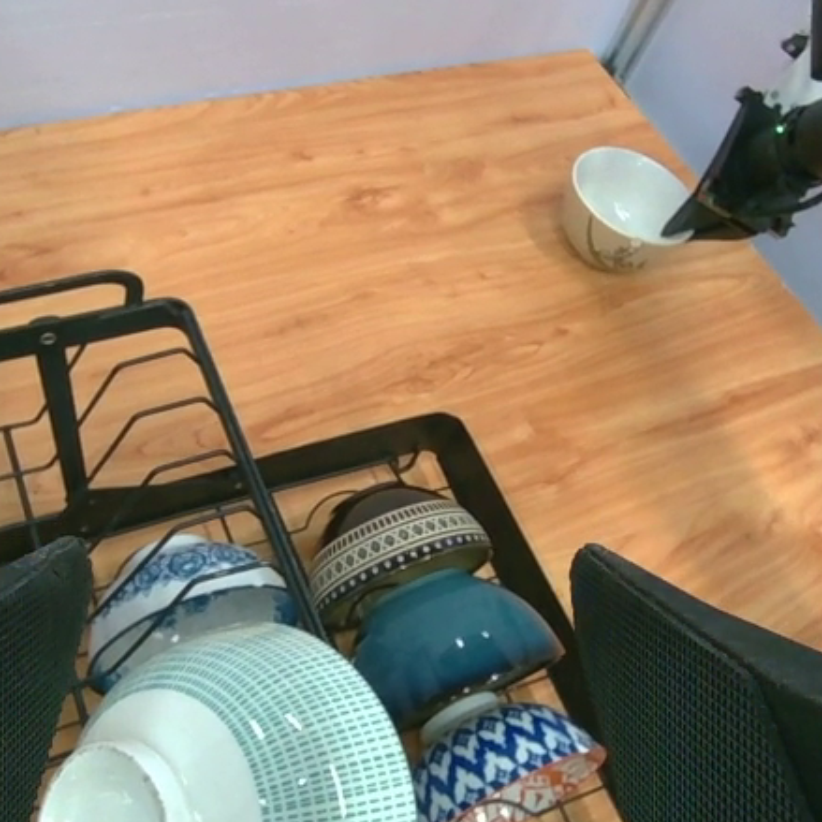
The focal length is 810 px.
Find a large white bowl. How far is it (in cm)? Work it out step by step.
Pixel: (231, 794)
Edge pixels: (66, 761), (405, 761)
Apparent size = 405 - 66 = 339 px
Physical size ~ 8.7 cm
Depth = focal length * physical size / apparent size = 810 * 8.7 / 339 = 20.8 cm
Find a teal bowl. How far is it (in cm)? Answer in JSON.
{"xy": [457, 637], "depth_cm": 40.8}
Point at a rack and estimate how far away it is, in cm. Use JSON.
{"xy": [143, 416], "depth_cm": 55.9}
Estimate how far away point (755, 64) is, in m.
0.797
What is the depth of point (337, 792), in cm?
20.2
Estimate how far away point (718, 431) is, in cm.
66.9
